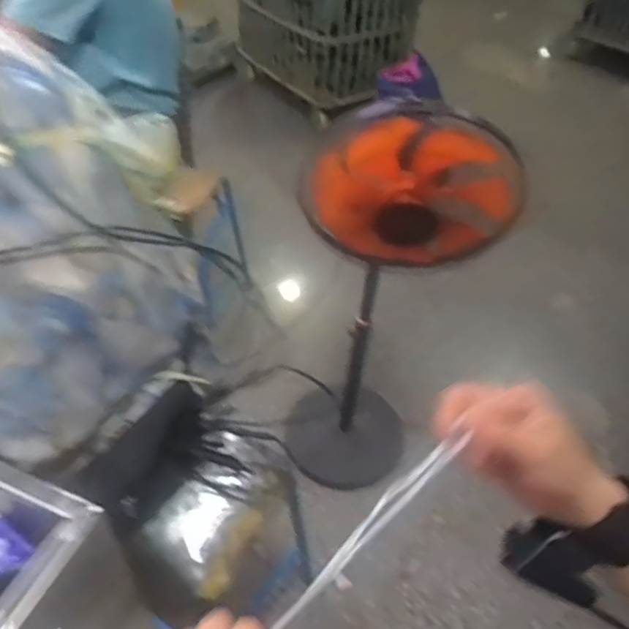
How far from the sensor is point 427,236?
0.95 m

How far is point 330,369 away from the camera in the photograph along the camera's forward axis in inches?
66.89

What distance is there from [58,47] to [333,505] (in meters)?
1.26

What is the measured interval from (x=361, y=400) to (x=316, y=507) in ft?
0.99

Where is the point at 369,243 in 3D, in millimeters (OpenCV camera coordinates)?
(92, -117, 969)

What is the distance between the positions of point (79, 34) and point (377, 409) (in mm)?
1142

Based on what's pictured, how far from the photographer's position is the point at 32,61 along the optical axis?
0.62 meters

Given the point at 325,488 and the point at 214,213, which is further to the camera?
the point at 214,213

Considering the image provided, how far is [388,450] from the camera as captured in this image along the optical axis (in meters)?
1.56

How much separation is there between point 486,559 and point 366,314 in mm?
662

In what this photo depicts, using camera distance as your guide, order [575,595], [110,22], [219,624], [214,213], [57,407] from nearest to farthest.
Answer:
[219,624] → [575,595] → [57,407] → [110,22] → [214,213]

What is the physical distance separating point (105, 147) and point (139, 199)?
0.07 metres

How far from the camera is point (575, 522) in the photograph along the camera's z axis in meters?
0.38

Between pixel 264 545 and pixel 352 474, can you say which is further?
pixel 352 474

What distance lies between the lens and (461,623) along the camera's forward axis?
52.06 inches

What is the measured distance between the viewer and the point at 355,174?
0.85m

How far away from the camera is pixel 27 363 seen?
593mm

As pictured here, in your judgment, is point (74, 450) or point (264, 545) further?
point (264, 545)

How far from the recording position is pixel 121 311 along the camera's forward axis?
2.212 feet

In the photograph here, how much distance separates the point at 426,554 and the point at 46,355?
1.10 m

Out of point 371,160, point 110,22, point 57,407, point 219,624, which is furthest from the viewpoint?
point 110,22

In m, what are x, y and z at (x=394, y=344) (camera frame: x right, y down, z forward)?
(0.247, 0.094, 1.803)

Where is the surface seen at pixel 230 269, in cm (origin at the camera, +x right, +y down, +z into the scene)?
(-10.1, -5.4, 70.1)
